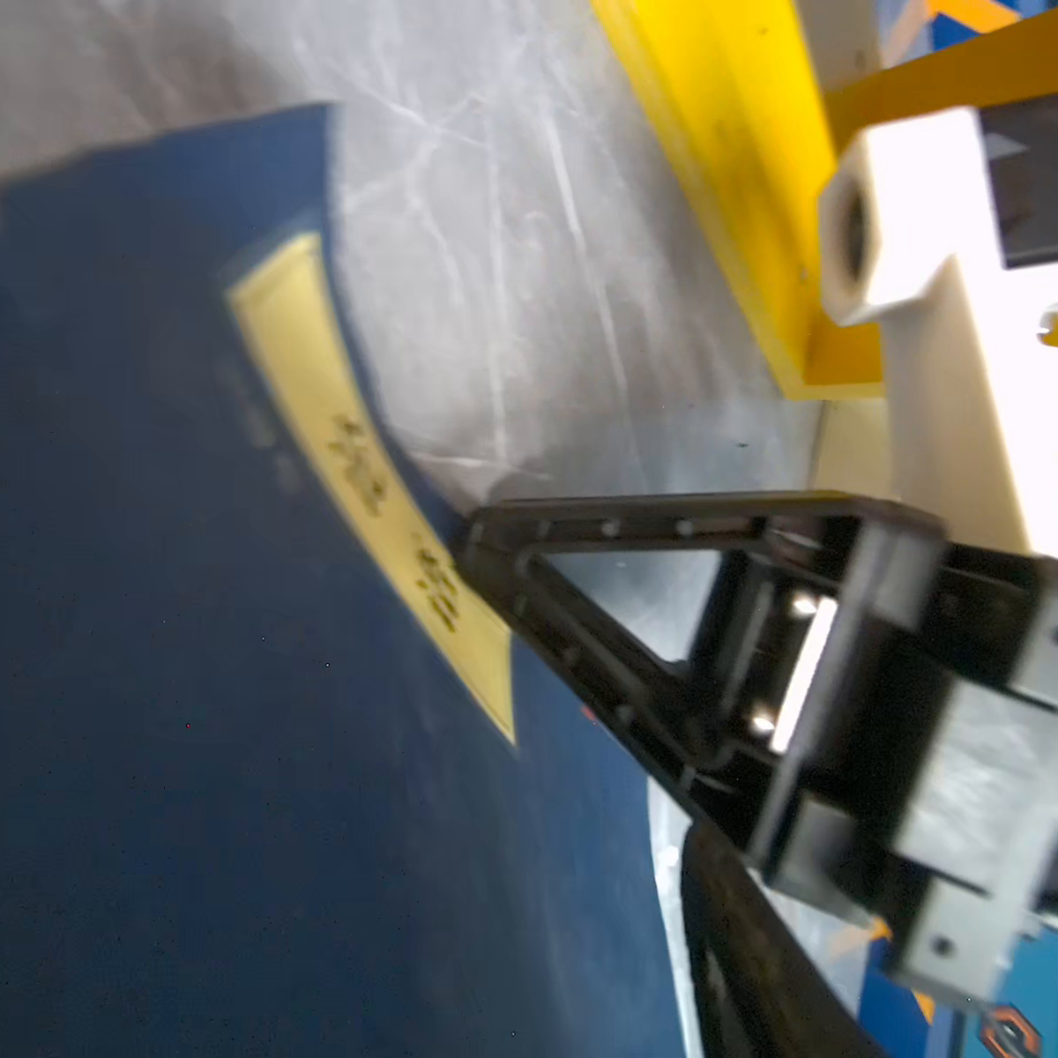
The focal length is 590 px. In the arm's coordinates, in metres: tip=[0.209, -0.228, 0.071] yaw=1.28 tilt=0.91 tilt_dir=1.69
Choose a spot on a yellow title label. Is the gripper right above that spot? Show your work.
Yellow title label: pixel (370, 482)
Spot straight below the gripper: (346, 742)
Error right in the image ~ 0.008 m
Error up in the image ~ 0.053 m
Image right, in the arm's axes = (cos(yaw), sin(yaw)) = (cos(1.28), sin(1.28)) = (0.287, 0.958)
Image up, in the arm's axes = (-sin(yaw), cos(yaw)) = (-0.958, 0.287)
Move = error right * image right + error up * image up = 0.008 * (0.287, 0.958) + 0.053 * (-0.958, 0.287) = (-0.048, 0.023) m
Goal = tip + move = (0.209, -0.228) + (-0.048, 0.023) = (0.161, -0.205) m
Length of the move = sqrt((-0.048)**2 + 0.023**2) = 0.053 m
Lined up (within 0.02 m)? 0.053 >= 0.02, so no
